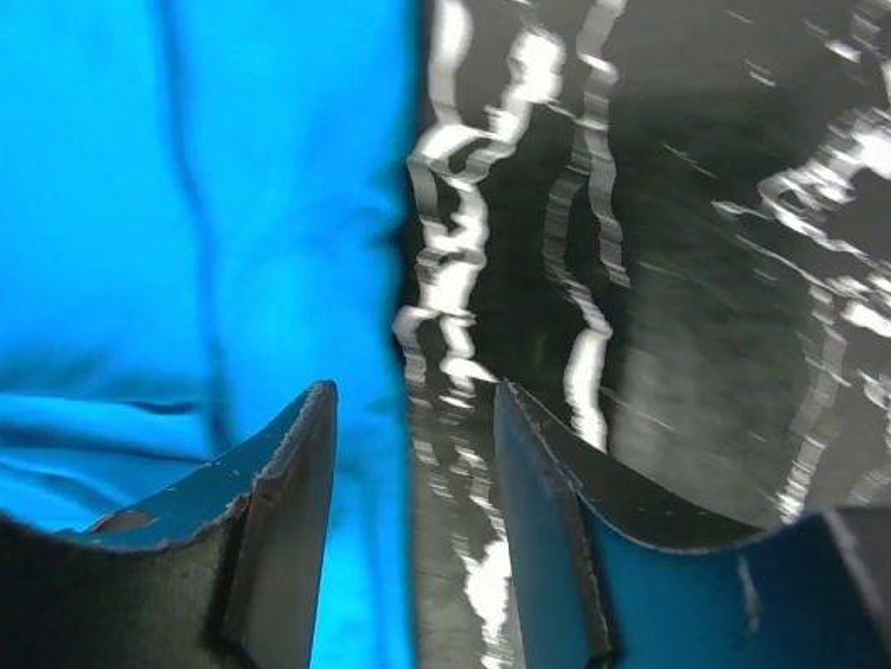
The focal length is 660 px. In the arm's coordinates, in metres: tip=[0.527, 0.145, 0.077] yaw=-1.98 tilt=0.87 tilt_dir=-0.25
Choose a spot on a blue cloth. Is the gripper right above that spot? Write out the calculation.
Blue cloth: at (142, 112)
Spot straight below the gripper: (451, 371)
Error right in the picture ~ -0.097 m
Error up in the picture ~ 0.083 m
Picture right, in the arm's axes = (cos(yaw), sin(yaw)) = (cos(-1.98), sin(-1.98)) = (-0.398, -0.917)
Picture up, in the arm's axes = (-sin(yaw), cos(yaw)) = (0.917, -0.398)
Move = error right * picture right + error up * picture up = -0.097 * (-0.398, -0.917) + 0.083 * (0.917, -0.398) = (0.115, 0.056) m
Target = tip + move = (0.527, 0.145) + (0.115, 0.056) = (0.642, 0.201) m
Length of the move = sqrt(0.115**2 + 0.056**2) = 0.128 m
Lined up (within 0.02 m)? 0.128 >= 0.02, so no
